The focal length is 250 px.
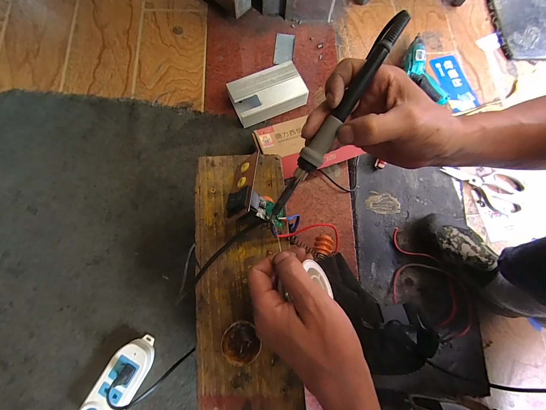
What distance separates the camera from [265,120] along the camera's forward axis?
1.757 feet

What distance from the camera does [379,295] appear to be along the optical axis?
0.53m

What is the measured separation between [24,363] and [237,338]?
0.42m

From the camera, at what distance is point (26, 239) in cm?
46.6

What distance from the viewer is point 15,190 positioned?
19.16 inches

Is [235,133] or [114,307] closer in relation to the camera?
[114,307]

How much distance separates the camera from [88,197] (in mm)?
488

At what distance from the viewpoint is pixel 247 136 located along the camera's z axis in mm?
528

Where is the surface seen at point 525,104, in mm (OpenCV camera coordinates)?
(281, -112, 283)

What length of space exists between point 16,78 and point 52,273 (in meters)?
0.43

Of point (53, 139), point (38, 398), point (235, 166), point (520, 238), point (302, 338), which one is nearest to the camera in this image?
point (302, 338)

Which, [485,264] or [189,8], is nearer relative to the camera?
[485,264]

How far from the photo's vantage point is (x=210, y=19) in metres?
0.59

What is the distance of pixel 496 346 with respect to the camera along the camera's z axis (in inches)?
20.70

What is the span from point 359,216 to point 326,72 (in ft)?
1.09

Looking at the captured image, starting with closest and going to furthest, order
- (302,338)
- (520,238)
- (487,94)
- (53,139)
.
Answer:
(302,338) → (53,139) → (520,238) → (487,94)

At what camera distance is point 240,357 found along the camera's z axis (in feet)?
0.85

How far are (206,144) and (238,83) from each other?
0.455 feet

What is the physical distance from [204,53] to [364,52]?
1.350ft

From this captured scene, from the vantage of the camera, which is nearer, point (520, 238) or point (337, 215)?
point (337, 215)

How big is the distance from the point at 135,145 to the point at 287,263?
0.45m

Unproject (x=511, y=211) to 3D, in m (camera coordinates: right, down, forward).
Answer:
(0.549, 0.014, 0.585)

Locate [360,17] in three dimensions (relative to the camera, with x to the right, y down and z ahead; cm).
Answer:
(23.9, -51.3, 69.5)
